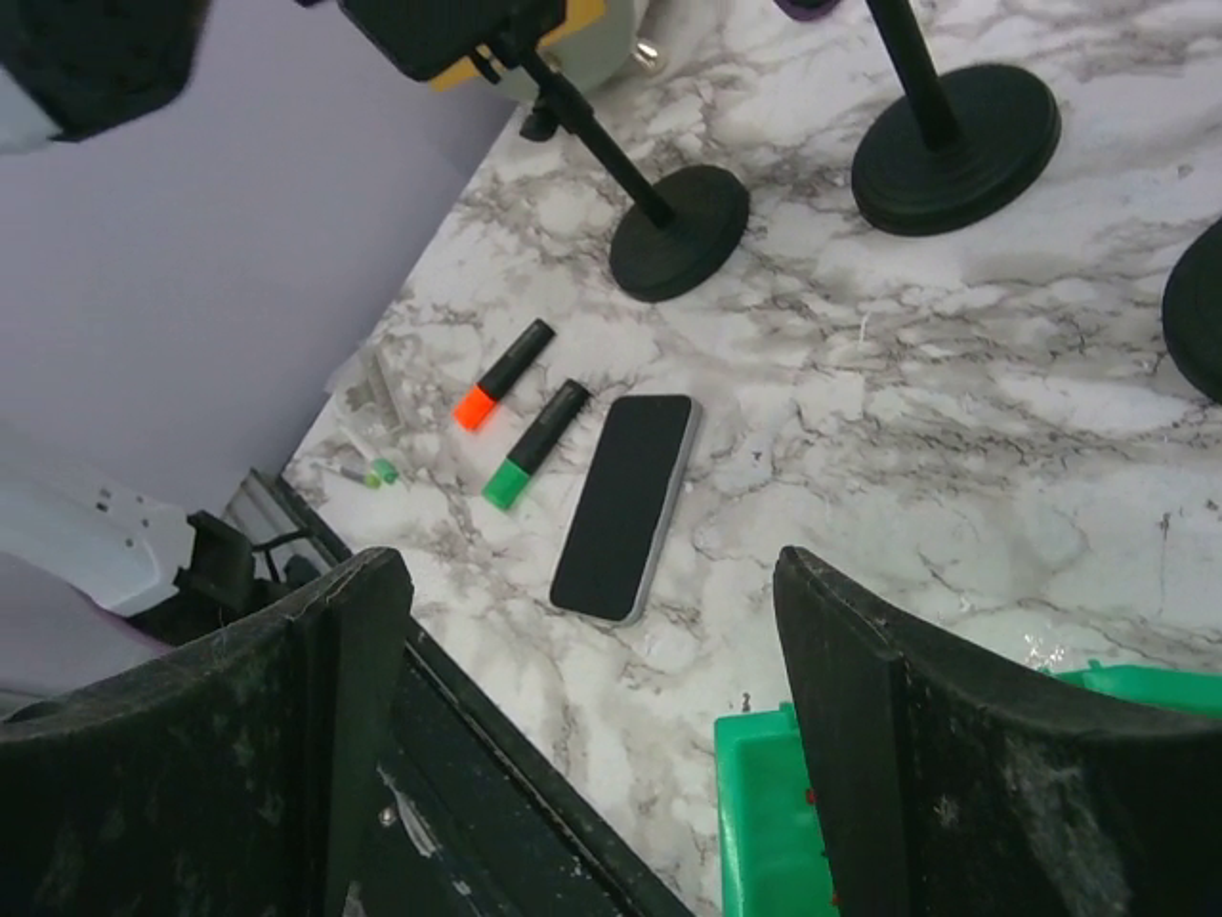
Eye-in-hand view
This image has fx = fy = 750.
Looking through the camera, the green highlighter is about 530 millimetres away.
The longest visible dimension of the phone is 144 millimetres.
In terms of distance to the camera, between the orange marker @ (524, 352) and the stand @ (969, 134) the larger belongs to the orange marker.
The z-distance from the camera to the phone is 453 millimetres.
